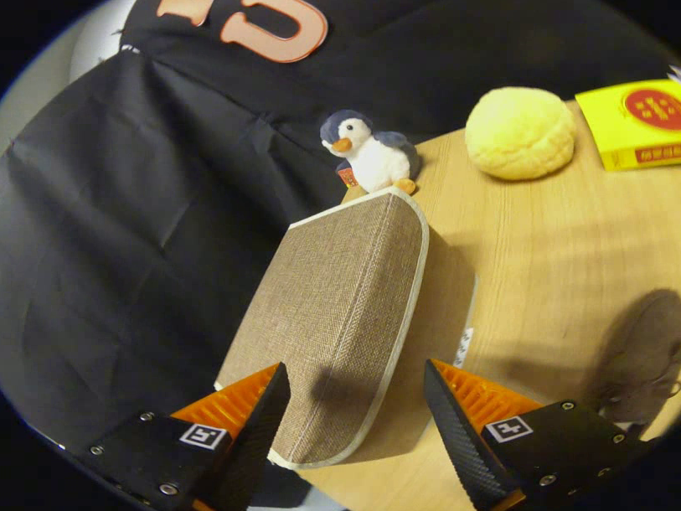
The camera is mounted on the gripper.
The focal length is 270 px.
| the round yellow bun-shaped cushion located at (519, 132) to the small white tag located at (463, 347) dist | 308 mm |
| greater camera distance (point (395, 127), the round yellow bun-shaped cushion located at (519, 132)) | point (395, 127) |
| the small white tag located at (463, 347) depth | 279 mm |
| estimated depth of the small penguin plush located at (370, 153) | 488 mm |
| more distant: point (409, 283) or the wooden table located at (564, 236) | the wooden table located at (564, 236) |
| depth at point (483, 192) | 382 mm |
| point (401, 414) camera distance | 206 mm |
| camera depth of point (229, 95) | 823 mm |
